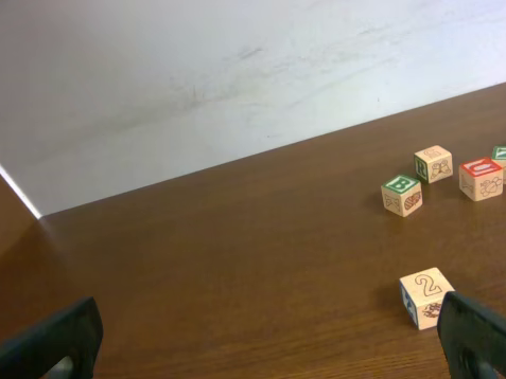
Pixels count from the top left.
> To approach the number block at (433,159), should a gripper at the image's centre head right or left in the picture?
right
> Suppose a straight sweep across the picture passes the red-faced cube at (480,173) and then the pale block at (402,190). Does it end on the right or left side?
left
> In image terms, which way, left or right, should the gripper shift to go from the red-faced cube at (480,173) over to the pale block at (402,190)?
left
